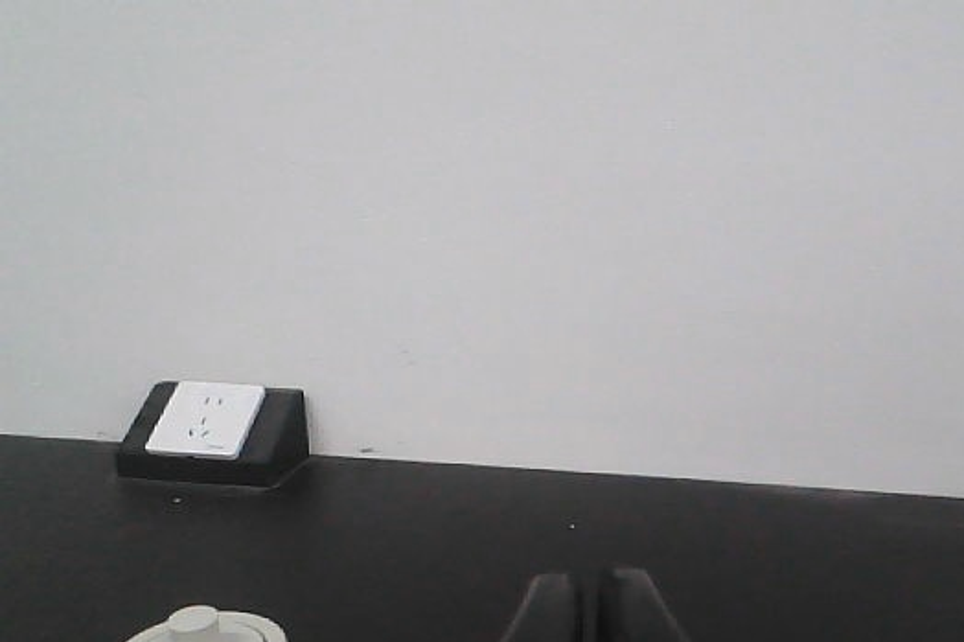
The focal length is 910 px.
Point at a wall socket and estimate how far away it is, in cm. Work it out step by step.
Position in the image: (206, 418)
Edge pixels: (161, 416), (252, 423)
Apparent size = √((252 − 161)² + (423 − 416)²) = 91 px
True size ≈ 8.7 cm
Depth = focal length × true size ÷ apparent size = 910 × 8.7 ÷ 91 = 87.0 cm
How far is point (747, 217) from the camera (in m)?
0.801
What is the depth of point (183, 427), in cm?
84.8
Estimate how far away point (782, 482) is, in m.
0.877
